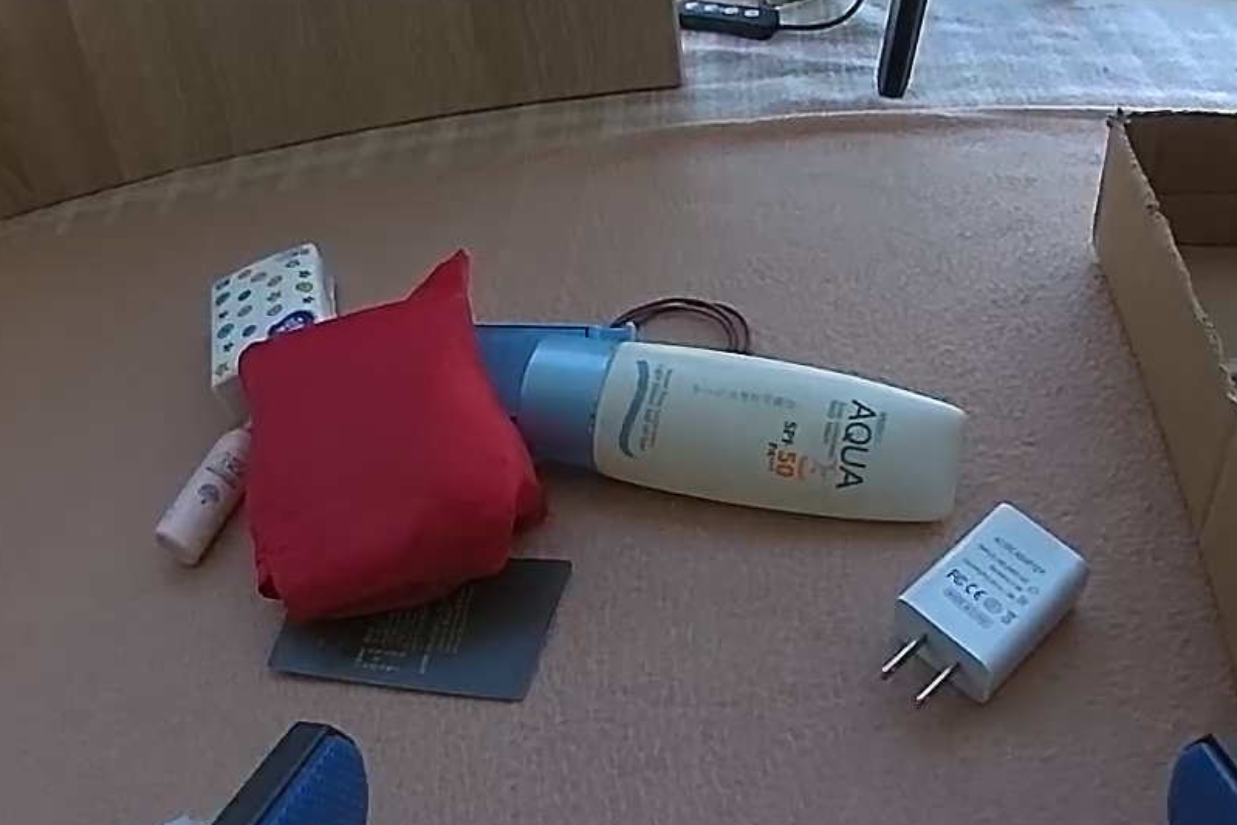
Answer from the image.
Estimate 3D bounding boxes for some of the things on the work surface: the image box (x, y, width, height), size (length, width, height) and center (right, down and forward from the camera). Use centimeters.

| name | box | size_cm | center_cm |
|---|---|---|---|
| white power adapter | [881, 503, 207, 201] | [5.9, 3.6, 2.2] | [10.2, 5.8, 25.1] |
| sunscreen bottle | [492, 331, 473, 191] | [14.9, 4.0, 3.5] | [3.4, 0.8, 30.6] |

